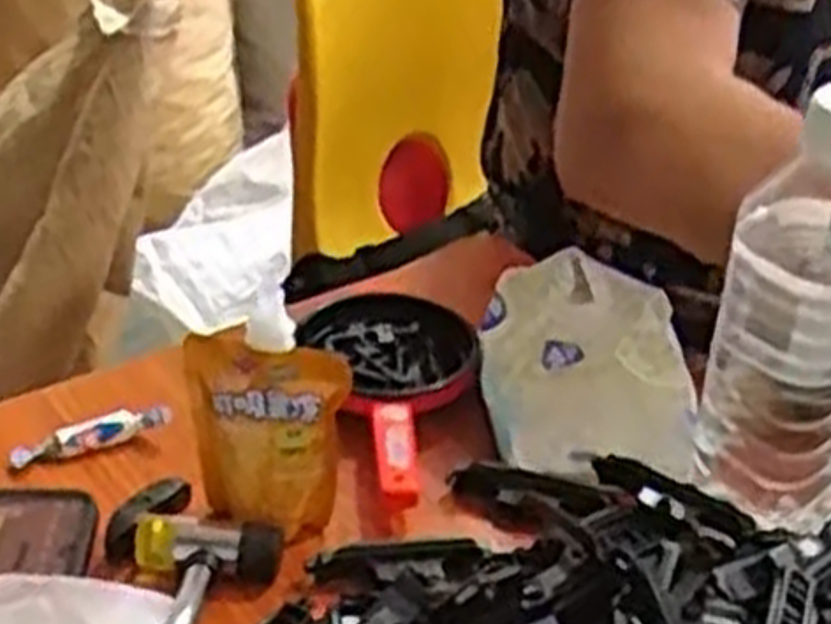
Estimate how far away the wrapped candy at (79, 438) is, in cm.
64.8
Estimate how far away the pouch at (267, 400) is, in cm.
58.8
